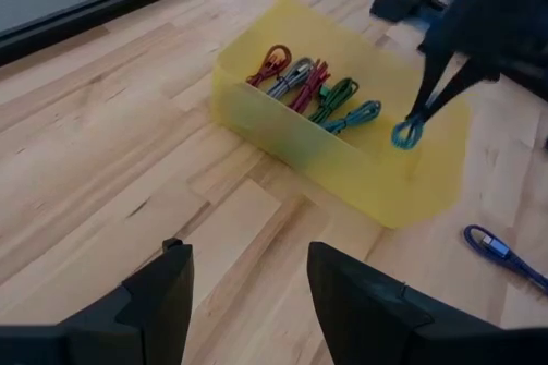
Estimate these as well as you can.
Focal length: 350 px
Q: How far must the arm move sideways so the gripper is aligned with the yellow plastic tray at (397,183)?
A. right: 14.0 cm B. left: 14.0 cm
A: A. right: 14.0 cm
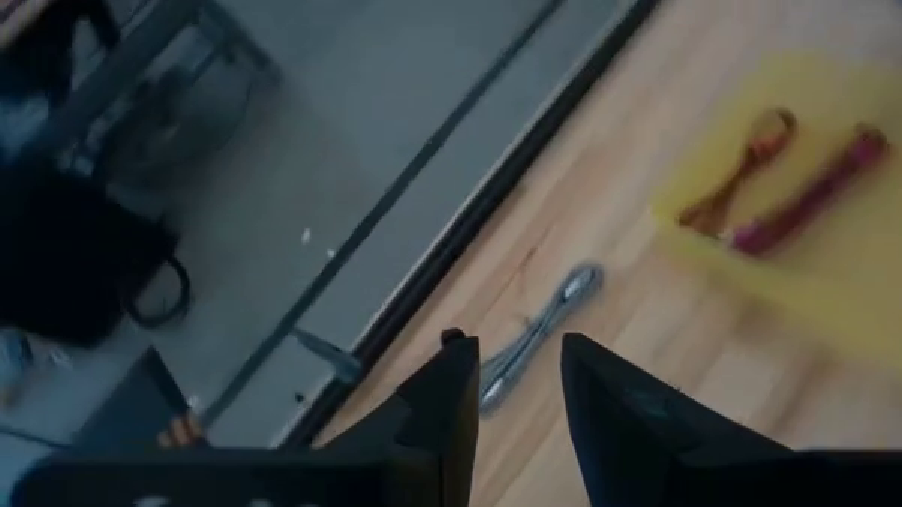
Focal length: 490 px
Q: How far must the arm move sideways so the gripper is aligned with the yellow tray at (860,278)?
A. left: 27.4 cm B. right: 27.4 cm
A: B. right: 27.4 cm
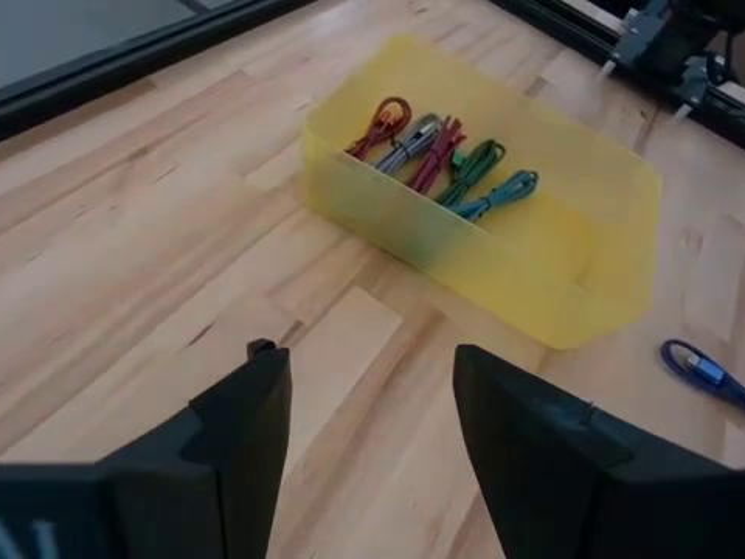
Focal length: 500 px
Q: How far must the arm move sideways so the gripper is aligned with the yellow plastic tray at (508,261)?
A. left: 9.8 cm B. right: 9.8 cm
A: B. right: 9.8 cm
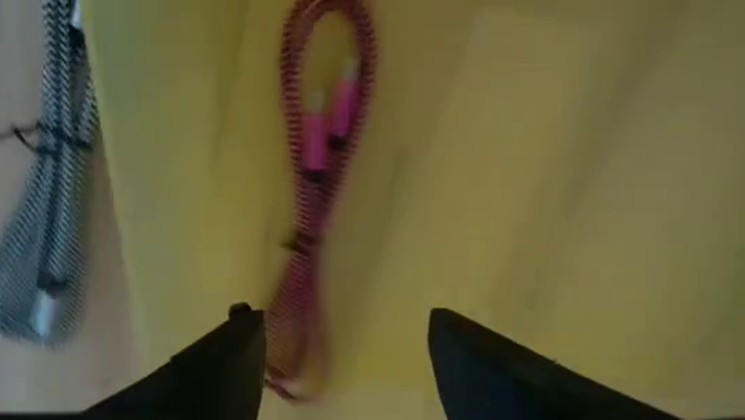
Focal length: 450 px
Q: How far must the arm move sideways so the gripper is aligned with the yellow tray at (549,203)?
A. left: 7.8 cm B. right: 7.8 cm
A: B. right: 7.8 cm
